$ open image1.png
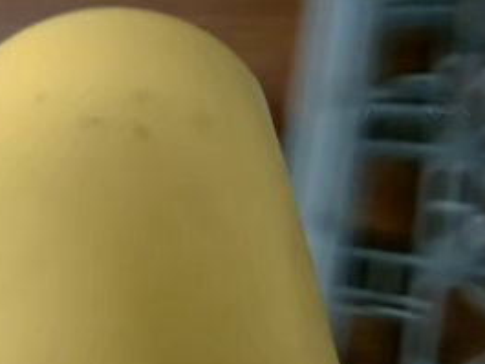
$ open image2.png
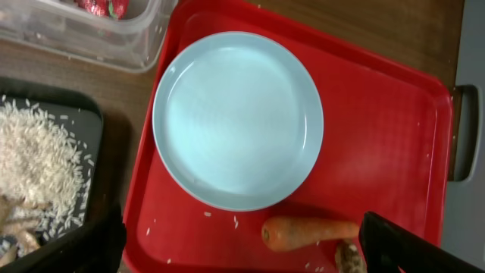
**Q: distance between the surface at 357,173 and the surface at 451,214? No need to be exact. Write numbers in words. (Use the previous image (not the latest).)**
four centimetres

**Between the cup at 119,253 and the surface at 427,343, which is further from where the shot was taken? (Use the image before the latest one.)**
the surface at 427,343

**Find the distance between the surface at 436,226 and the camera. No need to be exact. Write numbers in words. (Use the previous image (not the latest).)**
twenty-nine centimetres

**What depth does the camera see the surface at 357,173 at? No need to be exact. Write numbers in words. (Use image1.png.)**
thirty centimetres

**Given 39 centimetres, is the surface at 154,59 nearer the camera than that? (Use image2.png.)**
yes

